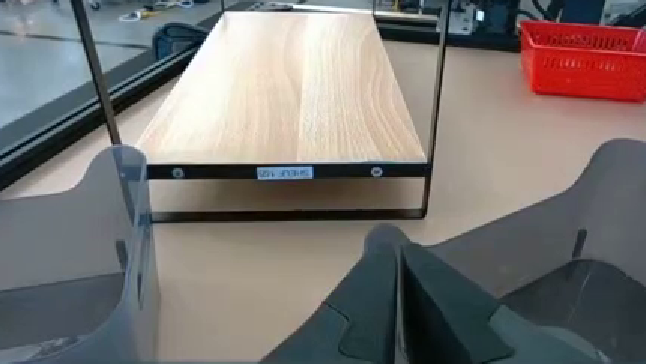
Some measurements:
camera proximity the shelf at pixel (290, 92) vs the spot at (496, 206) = spot at (496, 206)
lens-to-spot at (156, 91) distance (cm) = 53.4
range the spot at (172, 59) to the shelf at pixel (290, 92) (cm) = 23.1
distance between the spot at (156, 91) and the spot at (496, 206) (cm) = 37.5
